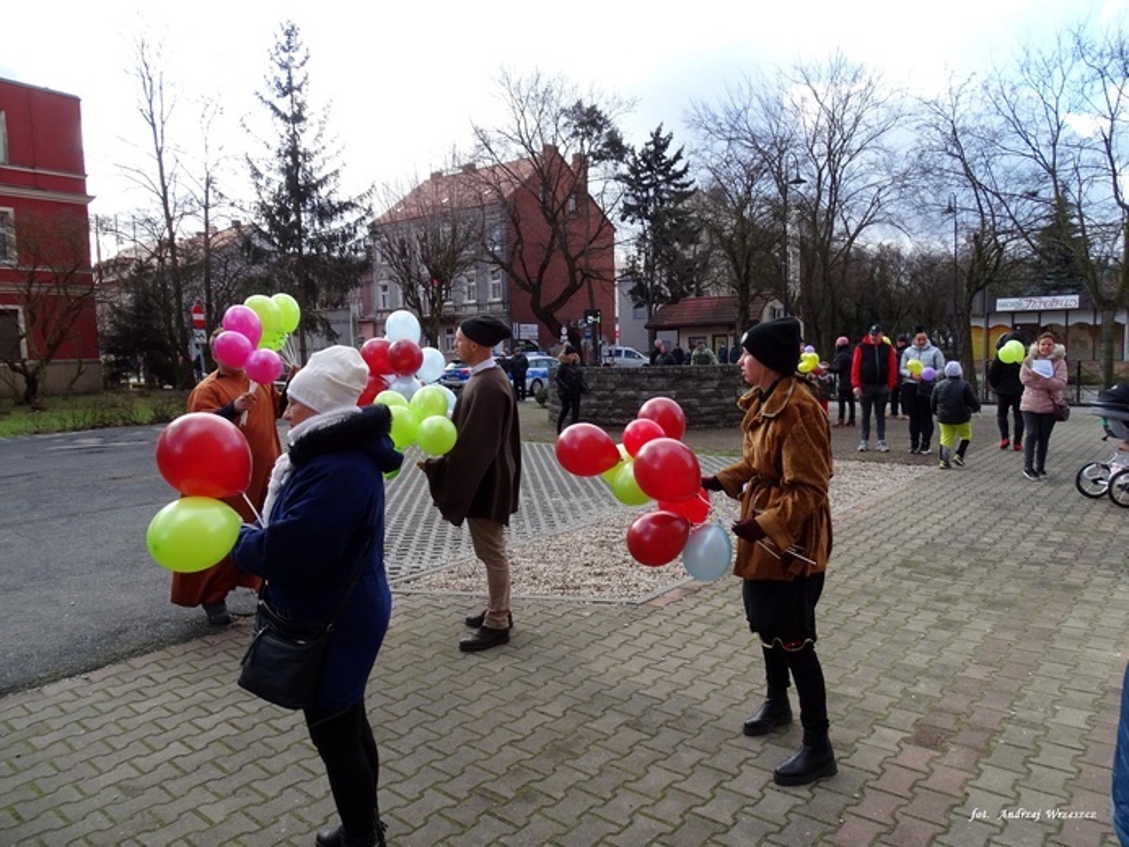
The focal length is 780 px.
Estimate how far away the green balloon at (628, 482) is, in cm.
366.6
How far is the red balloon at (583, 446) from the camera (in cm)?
374.4
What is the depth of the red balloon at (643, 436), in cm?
377.9
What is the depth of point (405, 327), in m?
4.852
